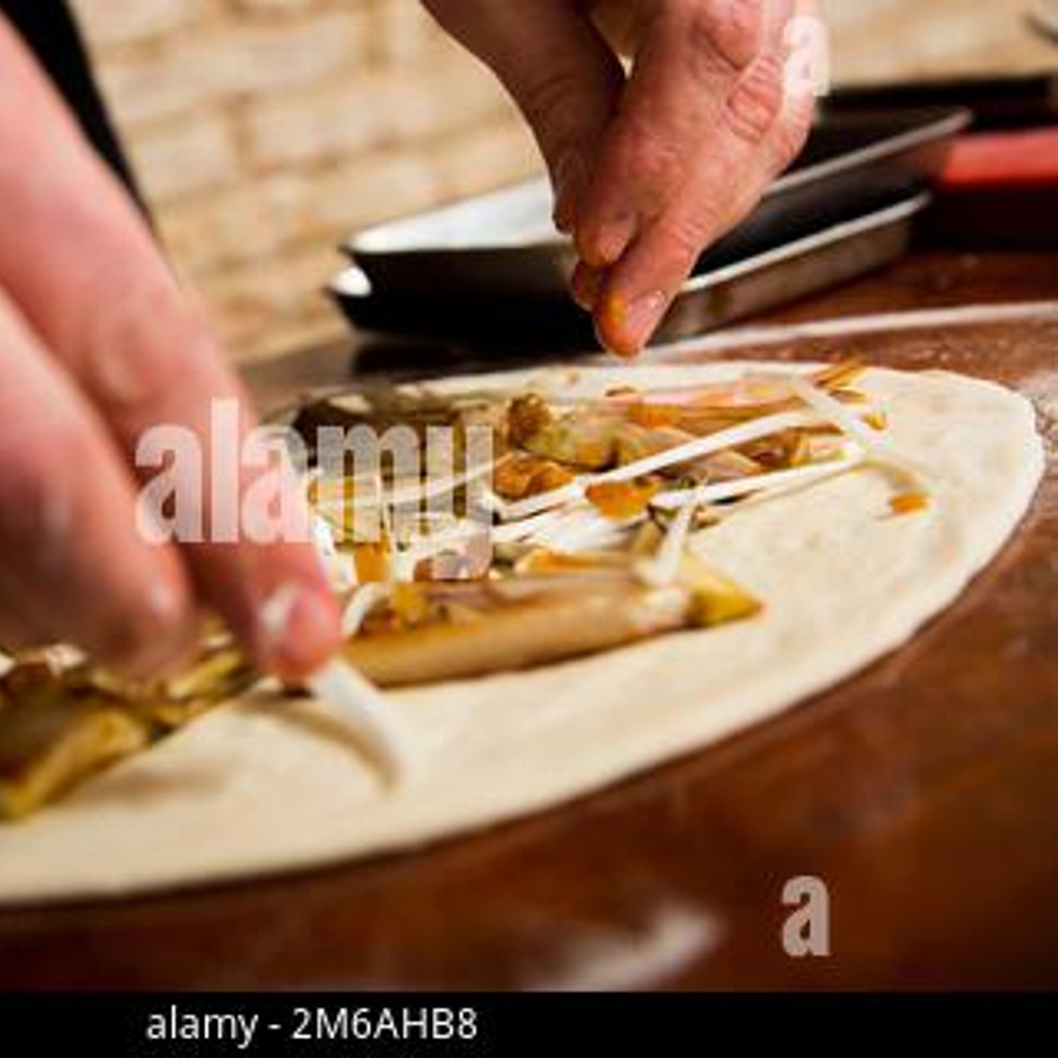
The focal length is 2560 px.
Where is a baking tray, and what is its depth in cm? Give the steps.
Position in the image: (775, 223)
Edges: (365, 269), (967, 123)
Span in the image = √((967 - 365)² + (269 - 123)²) = 619 px
Real span ≈ 20.1 cm
Distance = focal length × real span / span in the image = 2560 × 20.1 / 619 = 83.1 cm
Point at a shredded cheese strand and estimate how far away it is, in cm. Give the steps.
Position in the image: (666, 457)
Edges: (504, 514), (838, 405)
Span in the image = √((838 - 504)² + (514 - 405)²) = 351 px
Real span ≈ 8.4 cm
Distance = focal length × real span / span in the image = 2560 × 8.4 / 351 = 61.3 cm
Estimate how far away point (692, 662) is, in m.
0.513
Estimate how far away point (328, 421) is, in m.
0.725
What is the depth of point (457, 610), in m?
0.533
